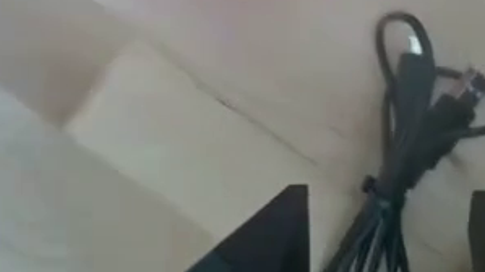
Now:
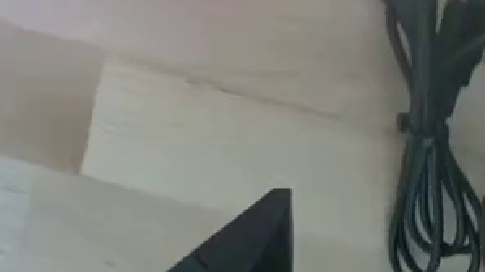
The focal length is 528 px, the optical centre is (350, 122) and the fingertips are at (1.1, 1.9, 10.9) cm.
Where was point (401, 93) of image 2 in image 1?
[374, 159]
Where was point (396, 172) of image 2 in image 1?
[346, 227]
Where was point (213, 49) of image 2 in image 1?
[230, 65]
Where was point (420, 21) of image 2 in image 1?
[417, 102]
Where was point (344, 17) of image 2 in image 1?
[348, 81]
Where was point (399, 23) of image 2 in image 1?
[393, 103]
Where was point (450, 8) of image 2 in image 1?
[442, 100]
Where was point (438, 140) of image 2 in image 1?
[394, 206]
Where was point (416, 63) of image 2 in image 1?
[399, 136]
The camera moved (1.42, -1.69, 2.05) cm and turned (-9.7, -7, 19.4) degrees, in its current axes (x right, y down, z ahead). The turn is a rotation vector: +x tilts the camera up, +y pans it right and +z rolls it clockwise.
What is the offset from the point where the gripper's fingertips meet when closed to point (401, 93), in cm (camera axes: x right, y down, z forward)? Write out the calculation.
Match in image 1: (374, 159)
Lens distortion: small
Without the rotation = (374, 159) rotated by (9.7, 7, -19.4) degrees = (434, 50)
Parallax in y = 50 - 93 = -43 px
Pixels from centre = 50 - 122 = -72 px
Depth = (focal length · move down - pixels from centre · move ahead) / parallax = (528 · (-1.69) - (-72) · 2.05) / (-43) = (-892.32 - (-147.6)) / (-43) = -744.72 / (-43) = 17.3 cm
Right of the camera = (x - centre x) · depth / focal length = (401 - 350) · 17.3 / 528 = 1.7 cm
Down from the camera = (y - centre y) · depth / focal length = (93 - 122) · 17.3 / 528 = -1.0 cm
Offset = (right, down, depth) - fingertips = (1.7, -1.0, 17.3) - (1.1, 1.9, 10.9) = (0.6, -2.9, 6.4) cm
Between the fingers? no
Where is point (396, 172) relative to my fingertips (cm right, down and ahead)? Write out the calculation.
Match in image 1: (346, 227)
Lens distortion: small
Without the rotation = (346, 227) rotated by (9.7, 7, -19.4) degrees = (429, 123)
Parallax in y = 123 - 172 = -49 px
Pixels from centre = 123 - 122 = 1 px
Depth = (focal length · move down - pixels from centre · move ahead) / parallax = (528 · (-1.69) - 1 · 2.05) / (-49) = (-892.32 - 2.05) / (-49) = -894.37 / (-49) = 18.3 cm
Right of the camera = (x - centre x) · depth / focal length = (396 - 350) · 18.3 / 528 = 1.6 cm
Down from the camera = (y - centre y) · depth / focal length = (172 - 122) · 18.3 / 528 = 1.7 cm
Offset = (right, down, depth) - fingertips = (1.6, 1.7, 18.3) - (1.1, 1.9, 10.9) = (0.5, -0.2, 7.4) cm
Between the fingers? no
